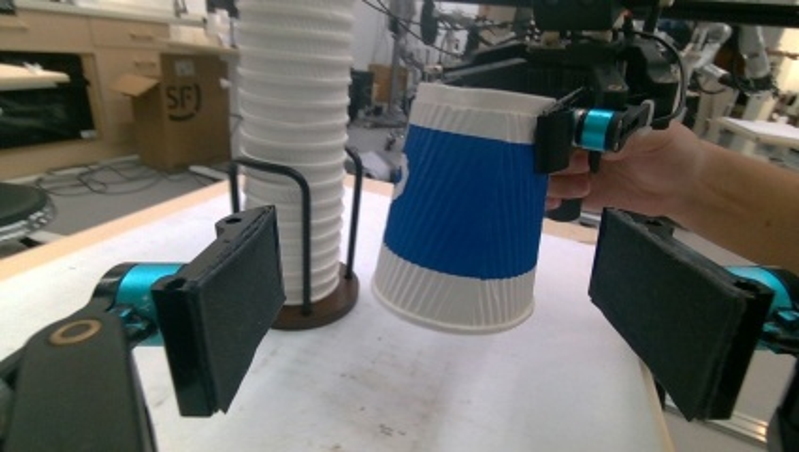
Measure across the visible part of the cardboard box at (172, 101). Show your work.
Physical size ≈ 60.8 cm
Endpoints: (165, 54), (184, 166)
Size in the image = √((184 − 165)² + (166 − 54)²) = 114 px
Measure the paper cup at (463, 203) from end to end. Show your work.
Physical size ≈ 8.9 cm
Endpoints: (449, 329), (476, 90)
Size in the image = √((476 − 449)² + (329 − 90)²) = 241 px
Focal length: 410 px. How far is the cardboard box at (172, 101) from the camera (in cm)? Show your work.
Distance from the camera = focal length × physical size / size in the image = 410 × 60.8 / 114 = 218.7 cm
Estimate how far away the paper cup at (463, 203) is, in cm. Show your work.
Distance from the camera = focal length × physical size / size in the image = 410 × 8.9 / 241 = 15.1 cm
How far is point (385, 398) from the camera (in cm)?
26.7
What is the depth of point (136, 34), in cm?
237.8
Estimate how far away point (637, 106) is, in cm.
16.6
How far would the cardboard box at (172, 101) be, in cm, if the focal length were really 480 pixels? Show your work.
Distance from the camera = focal length × physical size / size in the image = 480 × 60.8 / 114 = 256.0 cm
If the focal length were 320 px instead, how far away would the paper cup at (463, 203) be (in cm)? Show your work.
Distance from the camera = focal length × physical size / size in the image = 320 × 8.9 / 241 = 11.8 cm
